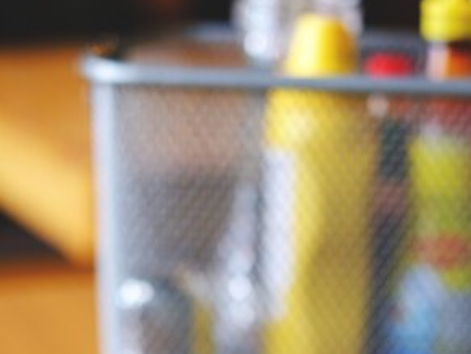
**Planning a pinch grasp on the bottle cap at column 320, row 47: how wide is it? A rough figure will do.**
3 centimeters

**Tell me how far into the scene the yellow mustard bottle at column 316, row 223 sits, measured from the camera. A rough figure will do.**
91 centimeters

